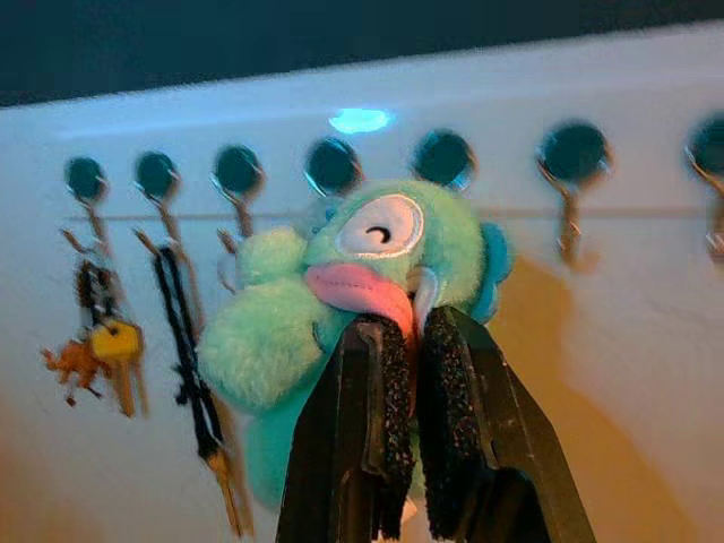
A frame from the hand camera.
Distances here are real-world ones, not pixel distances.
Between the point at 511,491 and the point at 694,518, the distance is 12.5 centimetres.
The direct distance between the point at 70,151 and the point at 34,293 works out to 8.0 centimetres.
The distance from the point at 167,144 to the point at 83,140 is 4.8 centimetres.
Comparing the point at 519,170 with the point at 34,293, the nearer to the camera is the point at 519,170.
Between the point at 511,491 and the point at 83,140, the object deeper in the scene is the point at 83,140.
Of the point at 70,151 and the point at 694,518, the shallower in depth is the point at 694,518.
